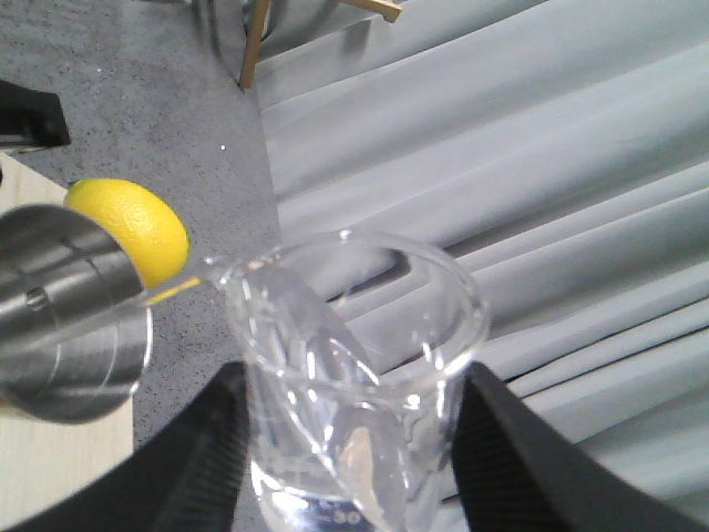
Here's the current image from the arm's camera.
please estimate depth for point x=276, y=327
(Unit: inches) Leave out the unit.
4.7
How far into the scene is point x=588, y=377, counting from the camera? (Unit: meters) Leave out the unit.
0.552
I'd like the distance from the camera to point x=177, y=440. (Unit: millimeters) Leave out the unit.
83
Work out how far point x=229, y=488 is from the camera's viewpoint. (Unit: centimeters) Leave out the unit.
9.5
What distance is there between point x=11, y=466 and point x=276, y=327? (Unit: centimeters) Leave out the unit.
22.9
